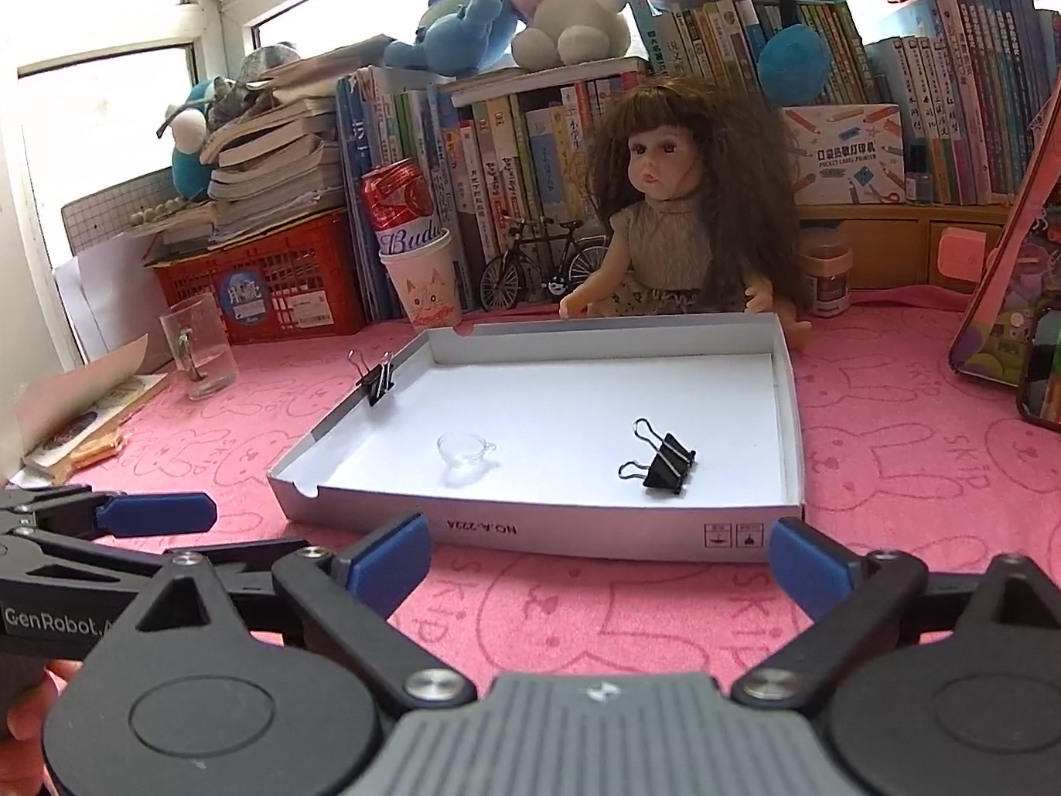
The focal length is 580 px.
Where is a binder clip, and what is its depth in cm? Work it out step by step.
Location: (670, 466)
Edges: (647, 488), (667, 434)
Size in the image = sqrt((667 - 647)^2 + (488 - 434)^2) = 58 px
Physical size: about 3.3 cm
Distance = focal length * physical size / size in the image = 580 * 3.3 / 58 = 33.0 cm
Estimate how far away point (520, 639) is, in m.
0.23
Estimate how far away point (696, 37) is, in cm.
51.9
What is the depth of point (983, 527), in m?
0.24
